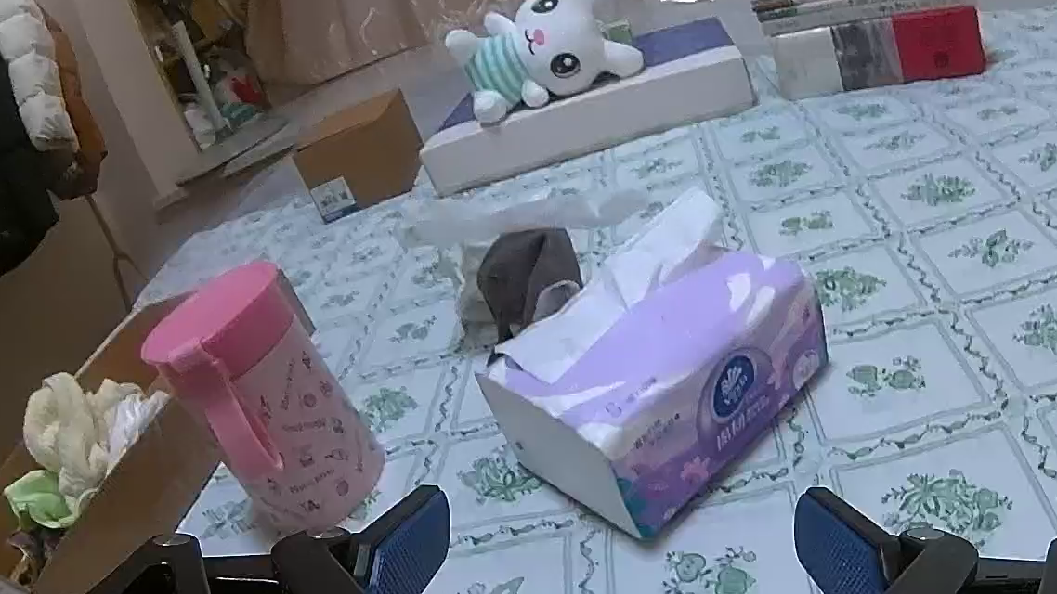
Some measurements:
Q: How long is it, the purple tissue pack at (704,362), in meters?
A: about 0.157 meters
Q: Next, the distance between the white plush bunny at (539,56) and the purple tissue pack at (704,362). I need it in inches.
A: about 19.9 inches
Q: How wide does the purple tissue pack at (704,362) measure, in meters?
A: about 0.082 meters
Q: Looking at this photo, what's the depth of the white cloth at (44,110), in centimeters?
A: about 90.7 centimeters
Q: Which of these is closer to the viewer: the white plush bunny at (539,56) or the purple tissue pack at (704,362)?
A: the purple tissue pack
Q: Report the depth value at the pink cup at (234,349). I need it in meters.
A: about 0.304 meters
